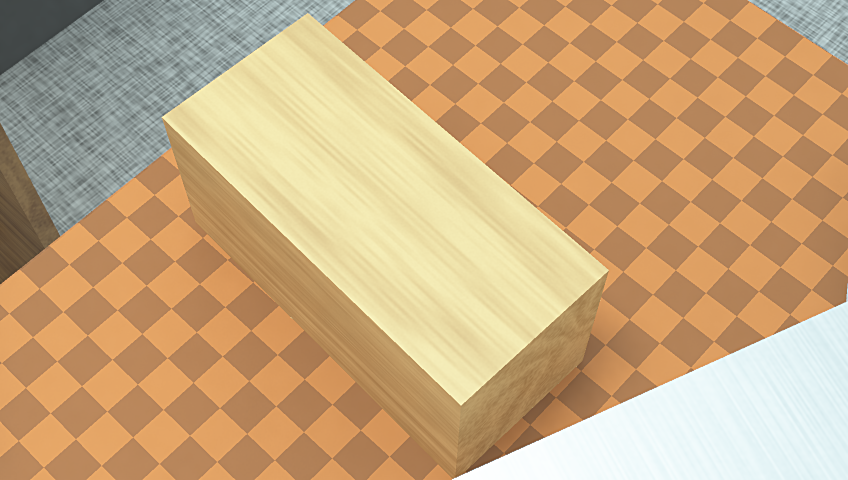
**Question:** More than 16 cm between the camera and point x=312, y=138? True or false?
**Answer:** True

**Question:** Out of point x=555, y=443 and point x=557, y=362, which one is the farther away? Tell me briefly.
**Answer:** Of point x=555, y=443 and point x=557, y=362, the more remote from the camera is point x=557, y=362.

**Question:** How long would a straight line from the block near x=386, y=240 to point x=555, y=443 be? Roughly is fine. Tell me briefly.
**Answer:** Going straight from the block near x=386, y=240 to point x=555, y=443 covers 18 cm.

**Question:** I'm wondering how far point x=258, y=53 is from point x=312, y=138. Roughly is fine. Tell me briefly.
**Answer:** The real-world distance between point x=312, y=138 and point x=258, y=53 is approximately 4 cm.

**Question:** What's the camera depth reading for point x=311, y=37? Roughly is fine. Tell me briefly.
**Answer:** Point x=311, y=37 is at a depth of 37 cm.

